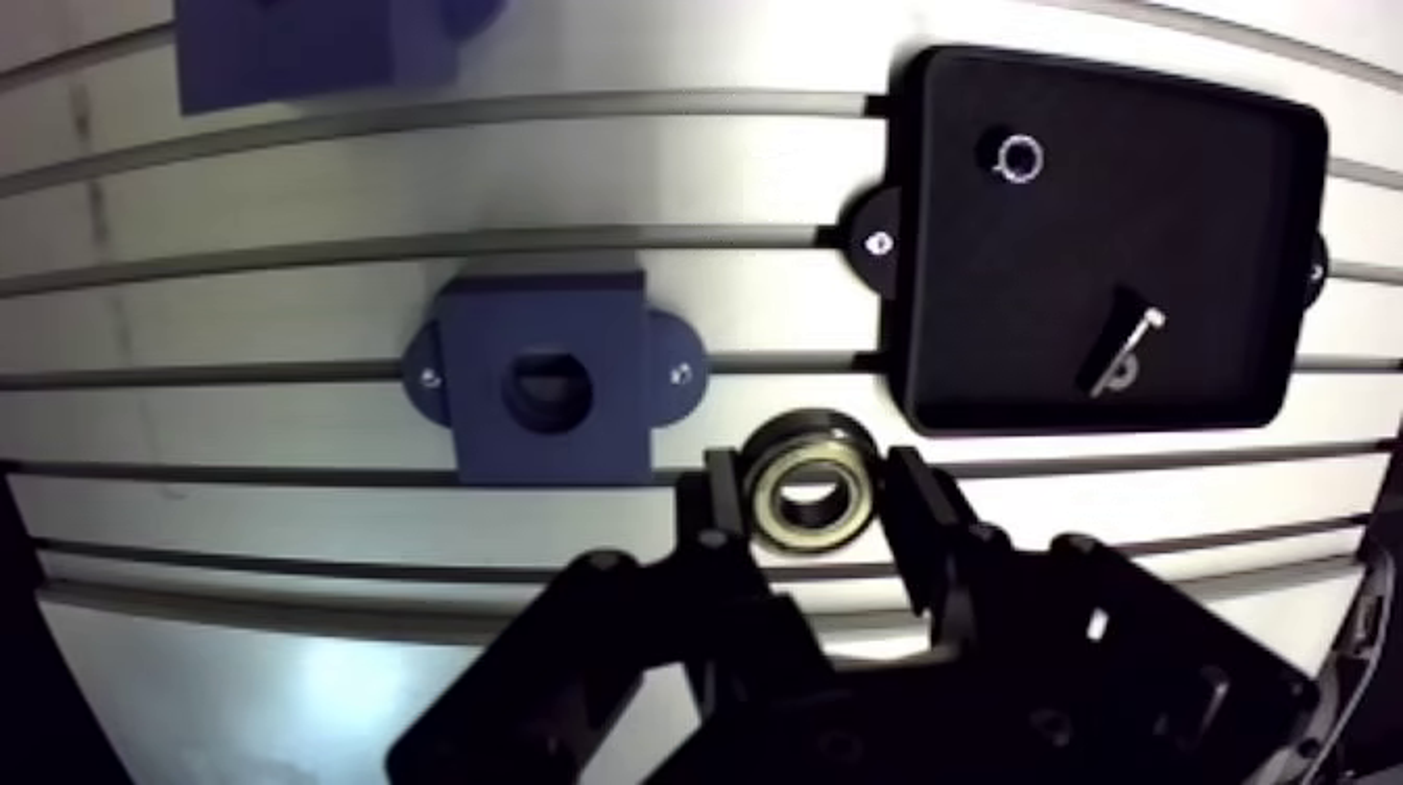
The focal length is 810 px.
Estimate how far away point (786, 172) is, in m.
0.280
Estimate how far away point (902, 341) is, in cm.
29.1
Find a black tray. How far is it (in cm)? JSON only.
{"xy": [1170, 253], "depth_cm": 28.5}
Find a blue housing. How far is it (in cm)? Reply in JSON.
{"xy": [483, 399], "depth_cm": 28.7}
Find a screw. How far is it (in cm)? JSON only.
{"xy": [1124, 343], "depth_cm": 28.9}
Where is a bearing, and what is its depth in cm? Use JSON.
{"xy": [811, 443], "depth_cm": 17.3}
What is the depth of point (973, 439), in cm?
30.1
